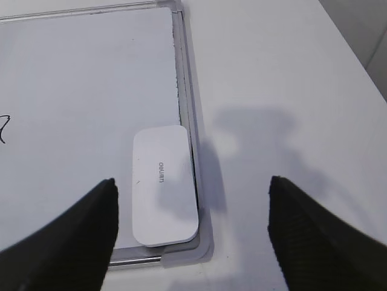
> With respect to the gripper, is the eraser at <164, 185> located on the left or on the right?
Hmm, left.
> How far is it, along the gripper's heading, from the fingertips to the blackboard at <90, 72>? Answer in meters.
Something like 0.348m.
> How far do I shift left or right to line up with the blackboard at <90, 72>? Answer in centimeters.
14.5cm left, roughly.
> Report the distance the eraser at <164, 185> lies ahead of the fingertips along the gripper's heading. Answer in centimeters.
About 14.6cm, forward only.
